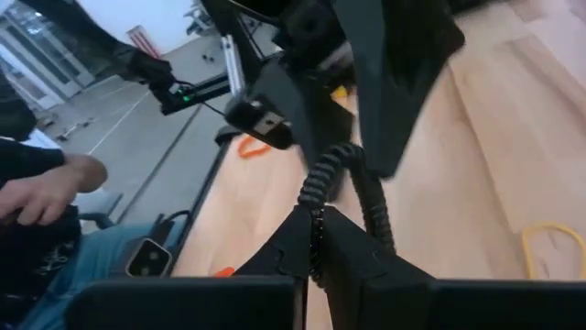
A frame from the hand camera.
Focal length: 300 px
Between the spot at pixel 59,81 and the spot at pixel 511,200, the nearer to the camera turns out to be the spot at pixel 511,200.
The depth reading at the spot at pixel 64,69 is 3.85 m.
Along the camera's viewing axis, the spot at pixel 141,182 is 2.27 m out.
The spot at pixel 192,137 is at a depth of 2.45 m.
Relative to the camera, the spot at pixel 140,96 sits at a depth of 3.81 m.
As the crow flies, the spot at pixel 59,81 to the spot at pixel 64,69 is 0.17 m.
